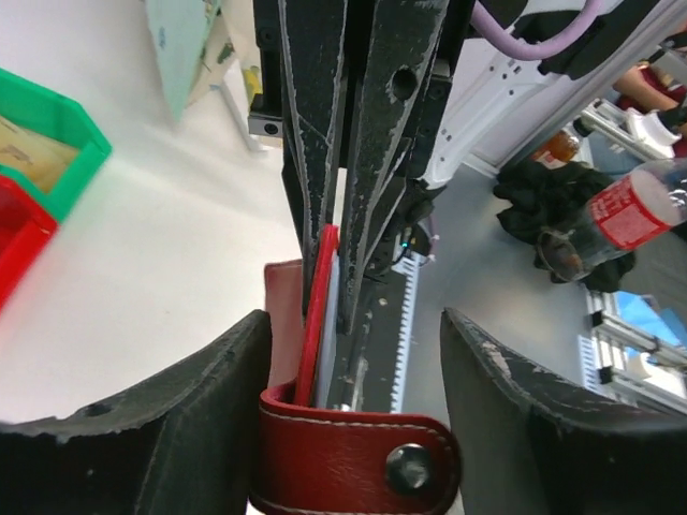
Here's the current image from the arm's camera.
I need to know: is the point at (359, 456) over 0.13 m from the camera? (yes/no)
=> No.
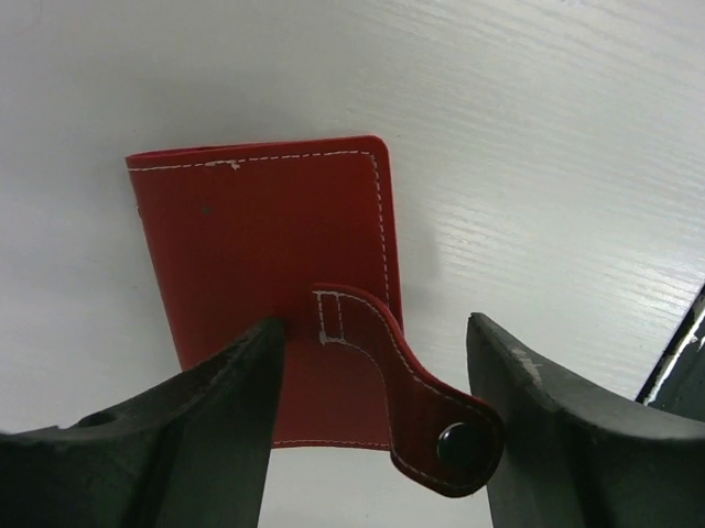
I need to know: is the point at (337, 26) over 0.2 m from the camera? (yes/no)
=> No.
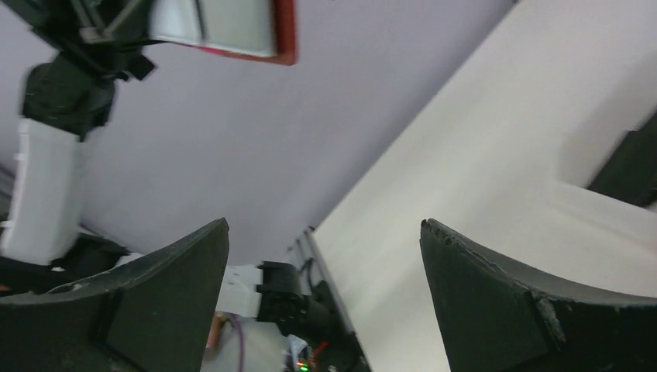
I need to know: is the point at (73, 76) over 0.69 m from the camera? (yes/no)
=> No.
